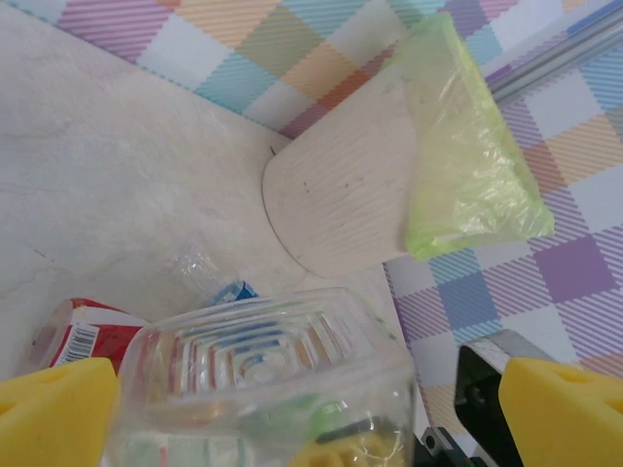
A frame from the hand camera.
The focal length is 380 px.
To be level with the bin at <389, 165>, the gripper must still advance 34 cm.
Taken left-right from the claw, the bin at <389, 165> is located 9 cm to the right.
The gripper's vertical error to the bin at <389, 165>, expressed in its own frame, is 4 cm down.
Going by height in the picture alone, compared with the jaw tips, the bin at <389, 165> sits higher.
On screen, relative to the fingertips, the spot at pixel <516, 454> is lower.
